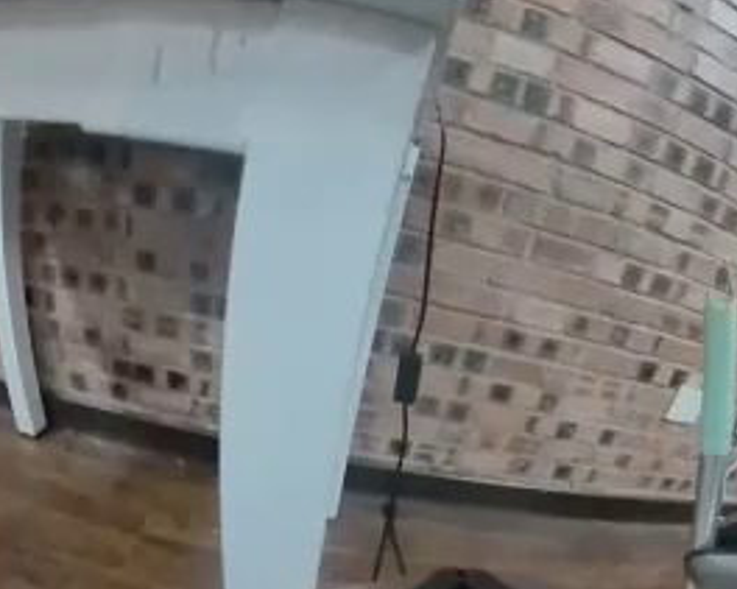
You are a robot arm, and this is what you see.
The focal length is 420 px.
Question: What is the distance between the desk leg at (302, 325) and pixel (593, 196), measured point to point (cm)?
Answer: approx 71.6 centimeters

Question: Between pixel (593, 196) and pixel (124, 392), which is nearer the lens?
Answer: The nearer one is pixel (593, 196).

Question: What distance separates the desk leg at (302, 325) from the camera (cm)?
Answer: Estimated at 15.5 centimeters.

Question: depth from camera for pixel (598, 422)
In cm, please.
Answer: About 81.7 centimeters from the camera.

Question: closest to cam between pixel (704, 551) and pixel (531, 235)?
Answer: Pretty sure it's pixel (704, 551).

